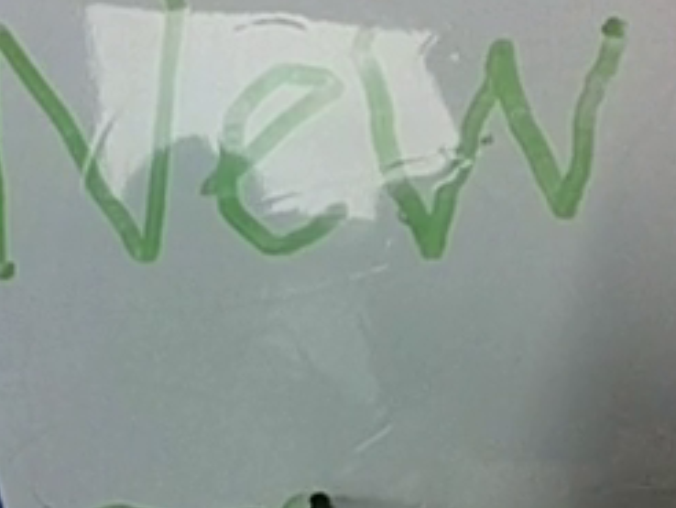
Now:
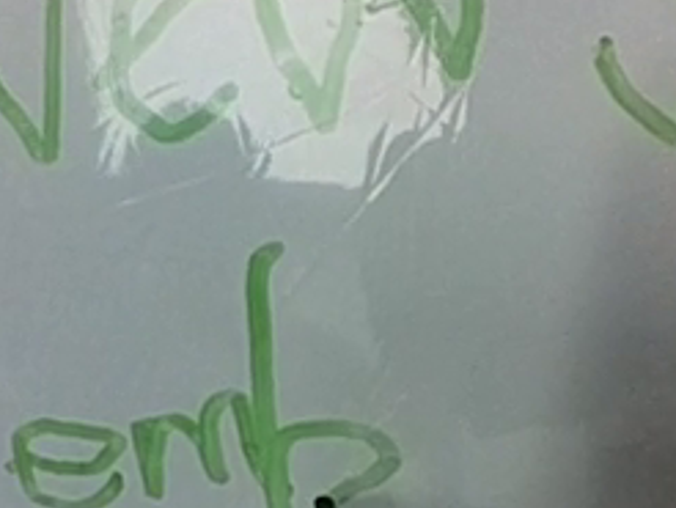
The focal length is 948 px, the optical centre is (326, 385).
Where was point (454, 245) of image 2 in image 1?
[544, 373]
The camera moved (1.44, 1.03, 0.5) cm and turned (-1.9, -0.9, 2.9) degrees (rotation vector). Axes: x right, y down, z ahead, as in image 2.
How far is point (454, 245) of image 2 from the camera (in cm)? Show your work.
In image 1: (544, 373)
Lens distortion: small
Corrected for the turn = (544, 373) rotated by (1.9, 0.9, -2.9) degrees = (558, 330)
Shift in x = 558 - 454 = 104 px
Pixels from centre = 558 - 326 = 232 px
Depth = (focal length * move right - pixels from centre * move ahead) / shift = (948 * 1.44 - 232 * 0.5) / 104 = (1365.12 - 116) / 104 = 1249.12 / 104 = 12.0 cm
